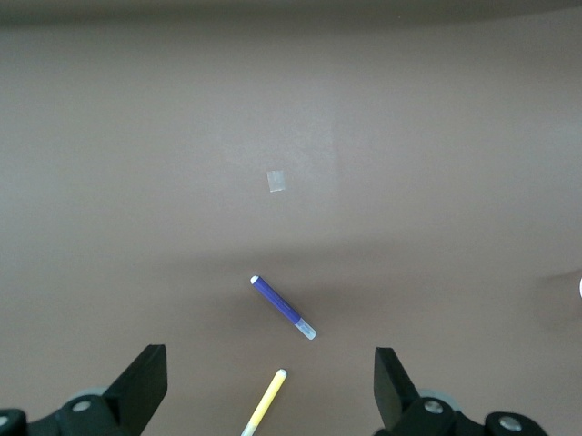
Relative to the camera, the spot at pixel [443, 330] sits at a depth of 55.3 centimetres.
The camera is separated from the spot at pixel [323, 334] by 55.3 centimetres.
Straight-line distance, the spot at pixel [323, 334] to the spot at pixel [381, 180]: 25.5 centimetres.
In camera coordinates, the spot at pixel [566, 262] has a depth of 54.1 centimetres.
The camera sees the spot at pixel [381, 180] at a depth of 52.6 centimetres.
